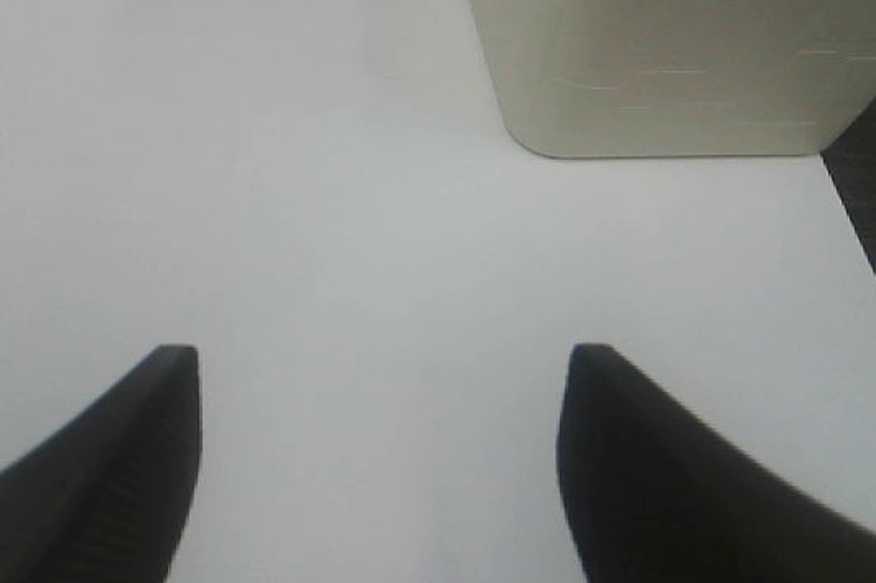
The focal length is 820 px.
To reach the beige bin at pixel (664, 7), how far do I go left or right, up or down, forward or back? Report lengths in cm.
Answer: Go 13.8 cm right, 1.5 cm up and 29.0 cm forward.
